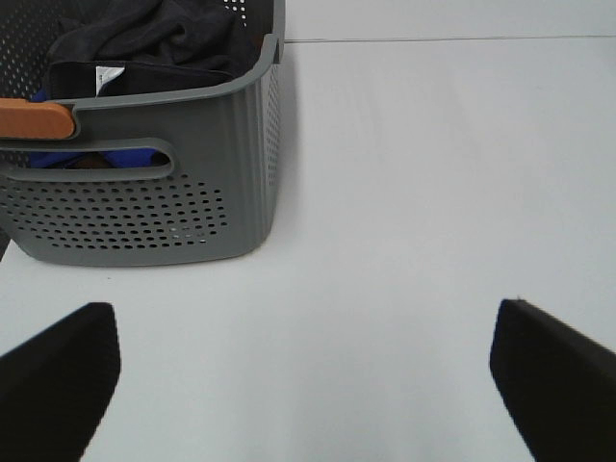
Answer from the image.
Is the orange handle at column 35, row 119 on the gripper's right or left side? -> left
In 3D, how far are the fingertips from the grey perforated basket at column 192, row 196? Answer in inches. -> 10.3 in
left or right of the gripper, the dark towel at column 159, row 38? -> left
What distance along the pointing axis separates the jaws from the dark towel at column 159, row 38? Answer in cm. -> 41.4 cm
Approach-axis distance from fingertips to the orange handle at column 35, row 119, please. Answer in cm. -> 18.9 cm
